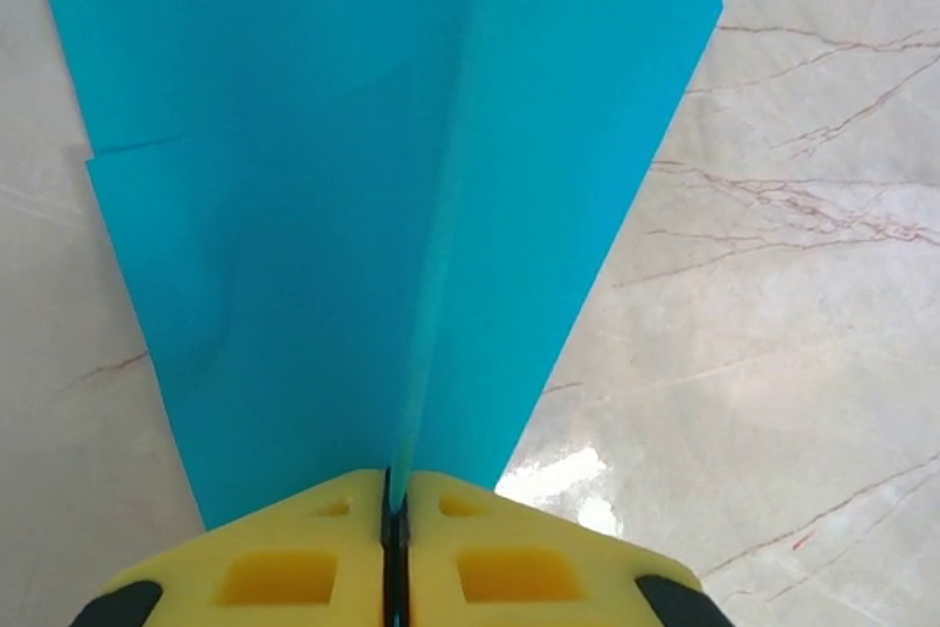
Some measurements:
Move the end effector until it points at the teal-blue paper plane at column 366, row 88 — how far in each direction, sideways and vertical? (Unit: cm) Just the number. Positive means right and down. -> [-0.4, -5.0]
if the hand moves 6.5 cm straight ahead, does it still fall short of the teal-blue paper plane at column 366, row 88
Answer yes or no. -> No
